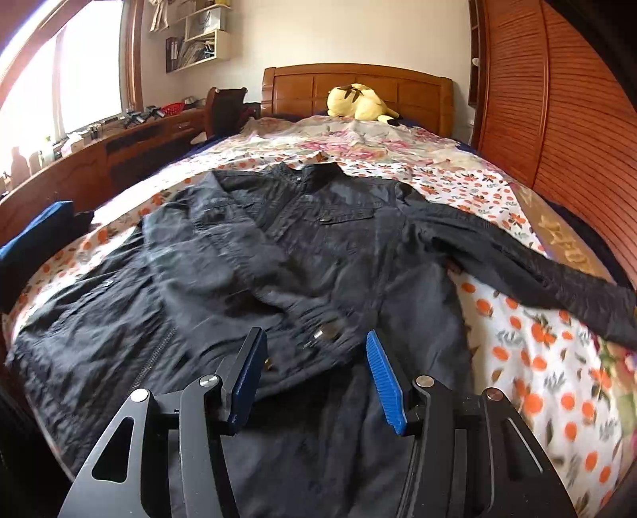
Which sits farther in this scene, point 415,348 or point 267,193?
point 267,193

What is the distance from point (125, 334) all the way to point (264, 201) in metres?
0.34

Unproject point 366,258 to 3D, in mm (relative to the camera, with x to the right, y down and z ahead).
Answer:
(59, -17, 289)

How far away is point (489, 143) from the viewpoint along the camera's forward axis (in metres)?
1.01

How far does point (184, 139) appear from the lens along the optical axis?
139.7cm

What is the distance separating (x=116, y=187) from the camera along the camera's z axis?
0.97 metres

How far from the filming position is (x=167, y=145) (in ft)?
4.18

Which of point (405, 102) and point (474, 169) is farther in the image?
point (405, 102)

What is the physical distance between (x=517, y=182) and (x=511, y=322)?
594mm

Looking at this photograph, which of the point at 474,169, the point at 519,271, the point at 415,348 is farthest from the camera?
the point at 474,169

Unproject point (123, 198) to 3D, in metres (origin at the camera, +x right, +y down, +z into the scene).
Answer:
(-0.607, -0.231, 0.566)

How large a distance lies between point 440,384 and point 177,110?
2.12 metres

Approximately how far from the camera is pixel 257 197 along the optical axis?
0.46m

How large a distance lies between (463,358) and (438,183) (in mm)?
554

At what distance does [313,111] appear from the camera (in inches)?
59.93

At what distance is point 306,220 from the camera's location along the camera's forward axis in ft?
1.27

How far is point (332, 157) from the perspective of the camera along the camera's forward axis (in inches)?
29.39

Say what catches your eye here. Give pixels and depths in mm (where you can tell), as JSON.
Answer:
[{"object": "black jacket", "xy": [302, 255], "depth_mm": 304}, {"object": "bed", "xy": [537, 366]}, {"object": "headboard", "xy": [418, 99], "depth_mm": 1329}]
